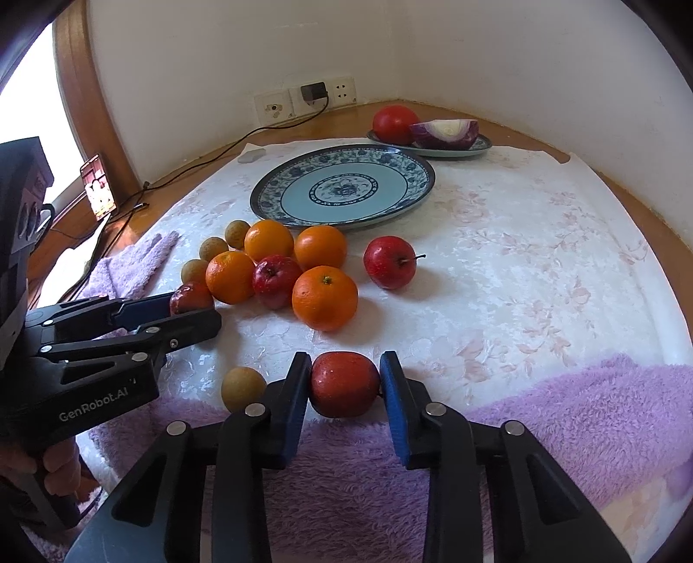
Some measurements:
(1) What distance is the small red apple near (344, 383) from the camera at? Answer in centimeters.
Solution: About 10.0 cm from the camera.
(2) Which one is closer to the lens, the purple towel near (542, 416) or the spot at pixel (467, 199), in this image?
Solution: That would be the purple towel near (542, 416).
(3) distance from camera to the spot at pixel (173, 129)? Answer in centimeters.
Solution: The camera is 43.1 cm from the spot at pixel (173, 129).
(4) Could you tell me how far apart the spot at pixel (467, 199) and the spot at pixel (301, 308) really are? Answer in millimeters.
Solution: Looks like 183 mm.
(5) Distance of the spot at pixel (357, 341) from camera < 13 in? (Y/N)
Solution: Y
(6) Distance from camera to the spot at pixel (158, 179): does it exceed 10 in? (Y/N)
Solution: Y
